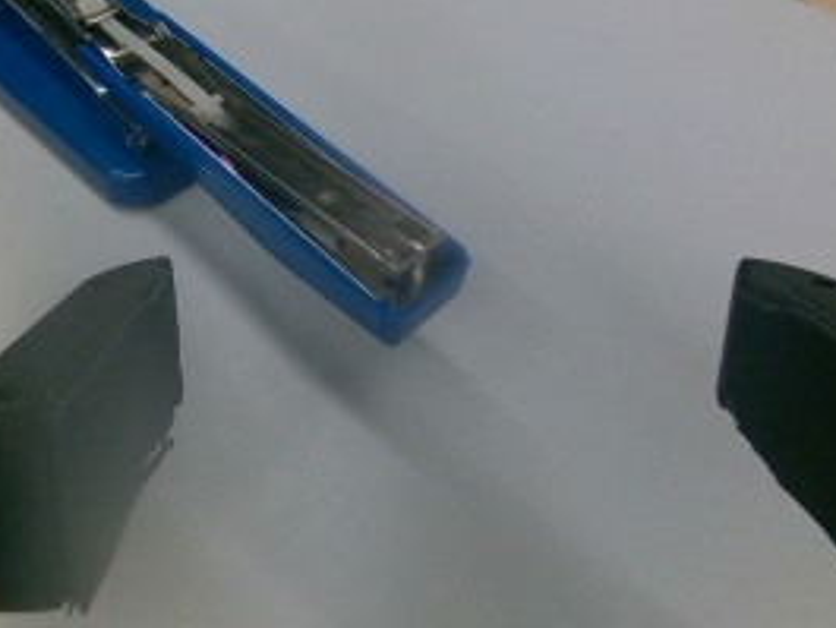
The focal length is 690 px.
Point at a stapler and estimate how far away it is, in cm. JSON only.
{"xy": [197, 127], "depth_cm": 16.2}
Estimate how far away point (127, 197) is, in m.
0.18
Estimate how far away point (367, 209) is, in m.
0.14
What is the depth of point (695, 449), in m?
0.16
